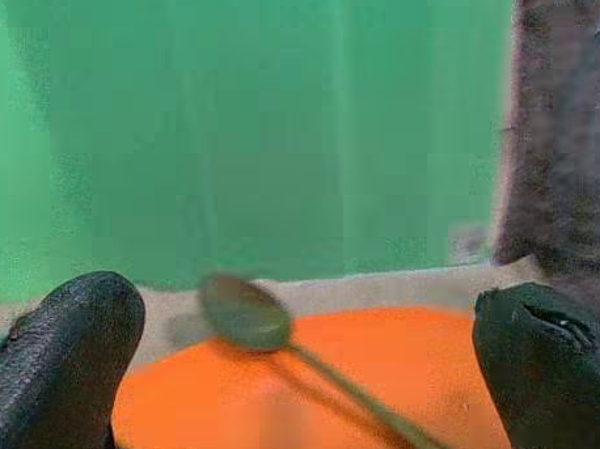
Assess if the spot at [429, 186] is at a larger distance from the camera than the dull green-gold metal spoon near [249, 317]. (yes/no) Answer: Yes
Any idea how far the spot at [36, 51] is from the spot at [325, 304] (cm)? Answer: ~21cm
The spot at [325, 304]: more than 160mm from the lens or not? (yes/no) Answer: Yes
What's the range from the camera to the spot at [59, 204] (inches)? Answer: ~12in
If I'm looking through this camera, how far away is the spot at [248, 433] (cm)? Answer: ~22cm
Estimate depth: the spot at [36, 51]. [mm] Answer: ~273mm
